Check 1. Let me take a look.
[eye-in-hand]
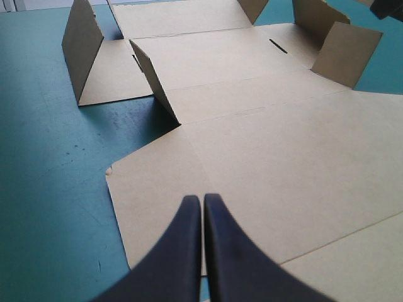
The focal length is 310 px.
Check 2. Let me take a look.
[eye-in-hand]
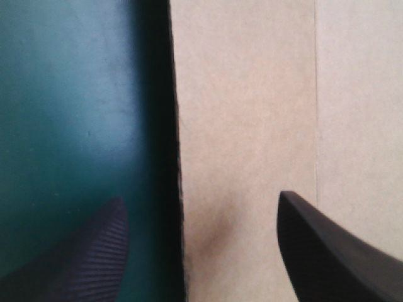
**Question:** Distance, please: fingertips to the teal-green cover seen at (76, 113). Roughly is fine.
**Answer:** About 7 centimeters.

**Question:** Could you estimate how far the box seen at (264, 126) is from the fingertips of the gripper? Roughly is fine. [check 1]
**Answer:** approx 32 centimeters

